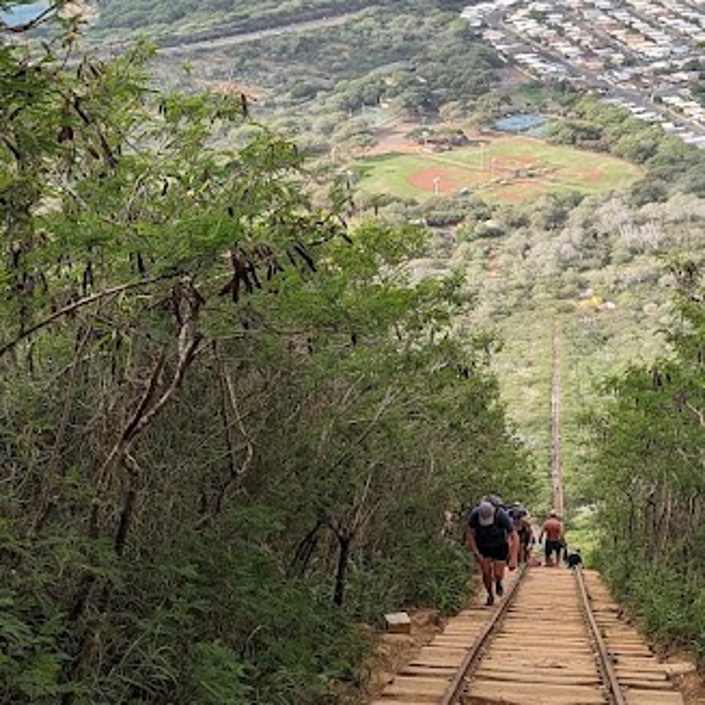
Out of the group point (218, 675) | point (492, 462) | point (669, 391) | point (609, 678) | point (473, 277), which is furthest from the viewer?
point (473, 277)

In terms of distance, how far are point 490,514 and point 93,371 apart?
9.38 meters

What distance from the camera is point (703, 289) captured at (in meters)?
16.9

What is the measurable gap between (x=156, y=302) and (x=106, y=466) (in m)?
1.24

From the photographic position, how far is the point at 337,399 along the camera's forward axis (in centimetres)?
1300

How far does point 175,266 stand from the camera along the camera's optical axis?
7139mm

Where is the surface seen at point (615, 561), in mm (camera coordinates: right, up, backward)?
(5475, -4336, -28059)

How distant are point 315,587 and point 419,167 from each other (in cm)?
6568

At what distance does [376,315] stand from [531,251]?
59.1m

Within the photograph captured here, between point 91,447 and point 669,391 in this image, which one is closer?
point 91,447

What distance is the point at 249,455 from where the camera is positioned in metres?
9.52

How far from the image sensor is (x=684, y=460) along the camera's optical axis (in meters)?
20.0

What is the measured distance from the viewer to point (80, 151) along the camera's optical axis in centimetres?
778

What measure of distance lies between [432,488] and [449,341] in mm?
2635

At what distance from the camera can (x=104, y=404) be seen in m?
7.56

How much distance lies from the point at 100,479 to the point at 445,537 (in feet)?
62.2

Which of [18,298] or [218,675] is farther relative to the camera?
[218,675]

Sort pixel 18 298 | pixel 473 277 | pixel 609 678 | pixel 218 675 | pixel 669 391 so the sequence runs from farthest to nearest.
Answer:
1. pixel 473 277
2. pixel 669 391
3. pixel 609 678
4. pixel 218 675
5. pixel 18 298

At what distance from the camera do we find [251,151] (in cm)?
983

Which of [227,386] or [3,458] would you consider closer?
[3,458]

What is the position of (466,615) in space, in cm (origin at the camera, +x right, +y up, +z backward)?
(154, -349, -1820)

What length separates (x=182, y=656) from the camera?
895 centimetres

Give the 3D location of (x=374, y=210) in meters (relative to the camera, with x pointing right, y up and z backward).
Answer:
(0.24, 1.52, -14.41)
